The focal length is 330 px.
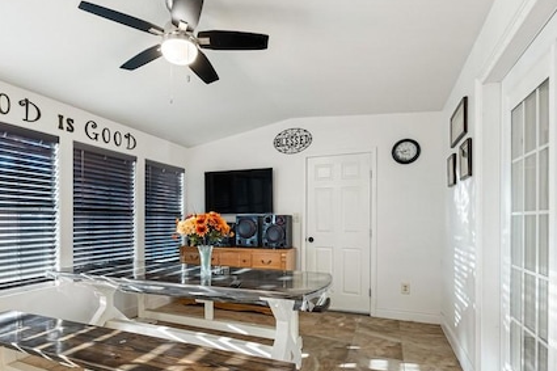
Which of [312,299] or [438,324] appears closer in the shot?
[312,299]

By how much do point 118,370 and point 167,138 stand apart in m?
3.59

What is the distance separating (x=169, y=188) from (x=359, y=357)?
327 centimetres

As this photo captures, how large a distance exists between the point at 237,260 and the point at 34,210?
2.38 meters

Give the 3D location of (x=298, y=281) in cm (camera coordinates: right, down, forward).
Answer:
(13, 72, 242)

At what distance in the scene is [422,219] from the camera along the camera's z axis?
163 inches

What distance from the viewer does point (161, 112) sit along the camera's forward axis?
3696mm

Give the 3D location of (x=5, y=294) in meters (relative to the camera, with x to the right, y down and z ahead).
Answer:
(-2.26, 0.90, 2.42)

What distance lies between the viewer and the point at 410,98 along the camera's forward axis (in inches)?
152

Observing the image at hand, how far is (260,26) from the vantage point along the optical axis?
8.08 feet

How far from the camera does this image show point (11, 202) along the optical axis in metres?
2.57

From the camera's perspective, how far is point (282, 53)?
2826 mm

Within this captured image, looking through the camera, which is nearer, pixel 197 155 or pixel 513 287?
pixel 513 287

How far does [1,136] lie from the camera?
256 cm

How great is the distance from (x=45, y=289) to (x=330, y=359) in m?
2.65

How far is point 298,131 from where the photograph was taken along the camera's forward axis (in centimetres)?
467

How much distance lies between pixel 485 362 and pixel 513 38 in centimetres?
186

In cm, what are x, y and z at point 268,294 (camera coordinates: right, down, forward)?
(-8, 69, 204)

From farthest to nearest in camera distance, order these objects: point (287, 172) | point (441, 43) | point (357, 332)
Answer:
point (287, 172)
point (357, 332)
point (441, 43)

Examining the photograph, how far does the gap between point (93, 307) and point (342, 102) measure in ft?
11.7

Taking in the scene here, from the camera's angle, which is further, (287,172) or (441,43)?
(287,172)

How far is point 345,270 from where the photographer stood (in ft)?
14.3

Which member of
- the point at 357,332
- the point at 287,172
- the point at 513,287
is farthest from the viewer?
the point at 287,172
